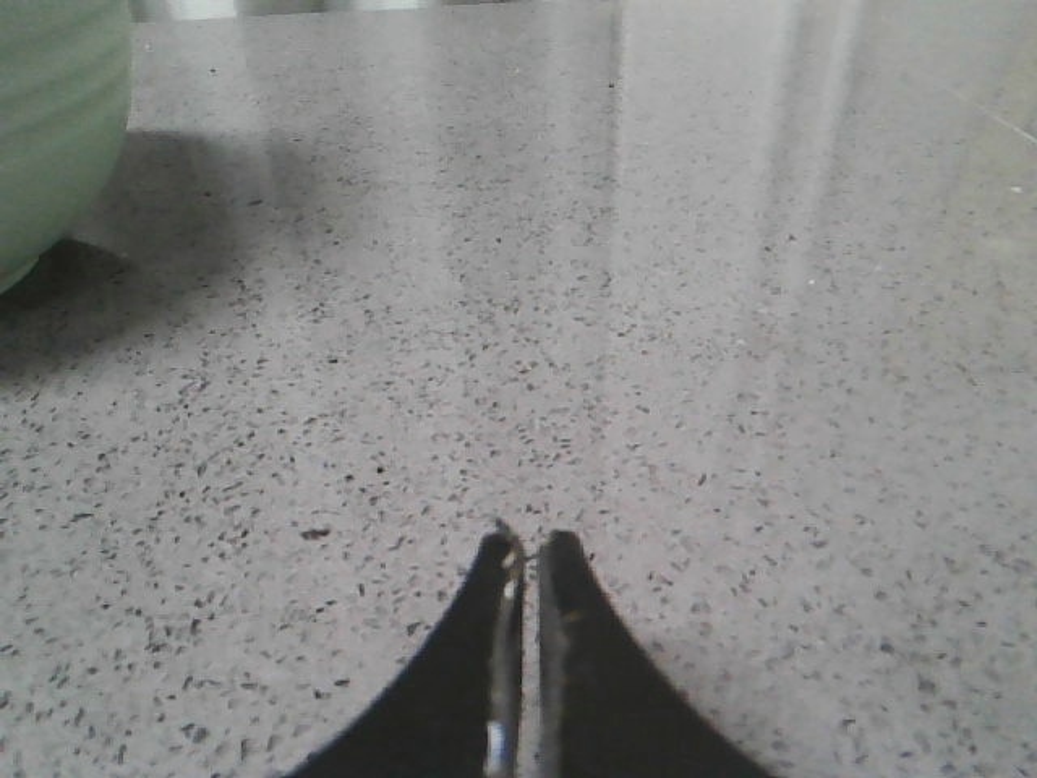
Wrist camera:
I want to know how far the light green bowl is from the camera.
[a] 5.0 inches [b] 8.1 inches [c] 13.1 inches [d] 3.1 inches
[b]
